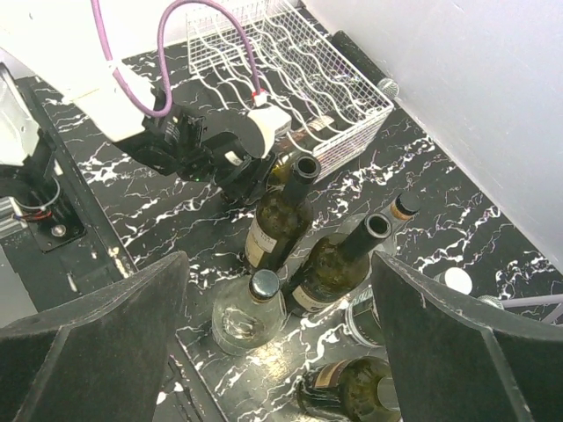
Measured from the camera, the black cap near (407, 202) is 0.399 metres away.
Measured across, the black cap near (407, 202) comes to 0.028 metres.
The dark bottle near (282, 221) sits 0.412 metres from the camera.
